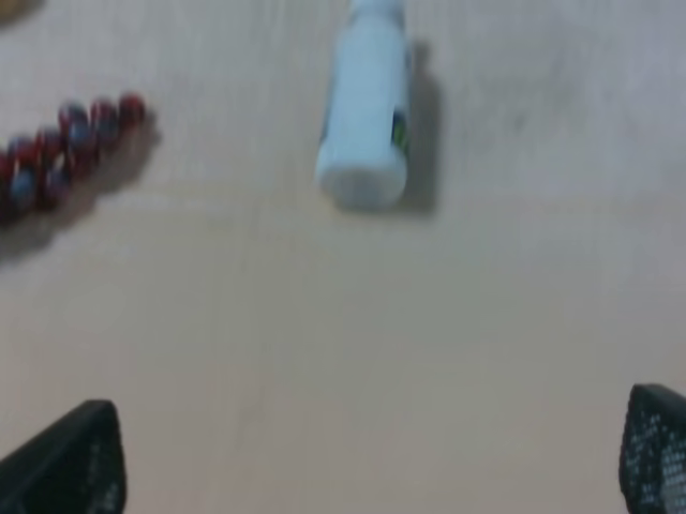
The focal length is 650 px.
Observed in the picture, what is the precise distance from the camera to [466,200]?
438mm

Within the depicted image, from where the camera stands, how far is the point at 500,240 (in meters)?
0.421

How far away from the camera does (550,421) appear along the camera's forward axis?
1.182ft

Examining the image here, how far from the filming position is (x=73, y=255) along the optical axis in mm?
431

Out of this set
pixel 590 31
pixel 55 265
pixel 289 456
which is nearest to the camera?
pixel 289 456

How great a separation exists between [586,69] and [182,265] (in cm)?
32.8

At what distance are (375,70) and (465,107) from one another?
0.084m

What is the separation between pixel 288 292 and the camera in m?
0.409

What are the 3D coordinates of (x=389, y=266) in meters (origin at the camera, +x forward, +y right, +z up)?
(0.416, 0.028, -0.005)

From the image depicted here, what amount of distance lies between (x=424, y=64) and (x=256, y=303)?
23.3cm

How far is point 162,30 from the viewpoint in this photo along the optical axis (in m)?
0.539

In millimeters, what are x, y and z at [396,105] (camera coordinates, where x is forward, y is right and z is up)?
(417, 32, 97)

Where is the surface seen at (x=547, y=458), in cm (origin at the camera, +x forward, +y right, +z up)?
(35.0, 10.7, -10.7)

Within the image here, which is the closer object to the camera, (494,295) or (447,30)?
(494,295)

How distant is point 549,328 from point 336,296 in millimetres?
129

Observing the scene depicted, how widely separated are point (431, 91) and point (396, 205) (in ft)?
0.349

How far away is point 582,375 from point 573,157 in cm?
15.8

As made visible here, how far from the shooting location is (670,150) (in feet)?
1.476

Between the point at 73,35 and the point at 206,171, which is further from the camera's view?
the point at 73,35

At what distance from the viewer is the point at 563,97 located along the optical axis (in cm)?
47.9

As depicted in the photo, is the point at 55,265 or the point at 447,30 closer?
the point at 55,265

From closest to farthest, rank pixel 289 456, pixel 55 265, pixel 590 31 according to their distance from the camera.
pixel 289 456 < pixel 55 265 < pixel 590 31

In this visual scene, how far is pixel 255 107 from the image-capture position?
49.1 centimetres
